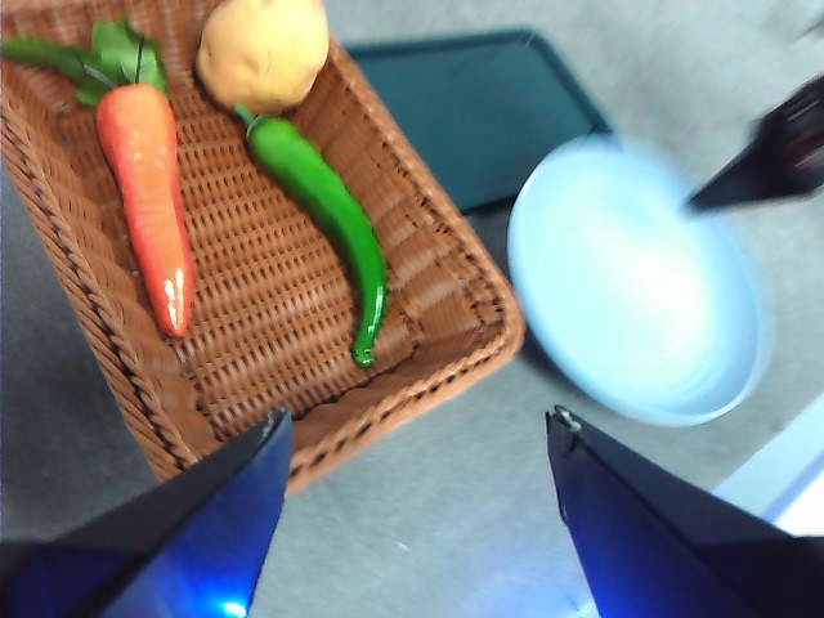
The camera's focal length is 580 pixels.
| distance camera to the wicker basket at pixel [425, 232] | 33.9 centimeters |
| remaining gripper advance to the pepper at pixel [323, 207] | 22.4 centimeters |
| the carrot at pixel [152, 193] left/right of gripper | left |
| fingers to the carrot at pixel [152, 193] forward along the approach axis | 18.7 centimeters |
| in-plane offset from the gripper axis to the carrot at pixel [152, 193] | 13.7 centimeters left; 2.2 centimeters up |
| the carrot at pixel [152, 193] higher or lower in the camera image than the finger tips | higher |
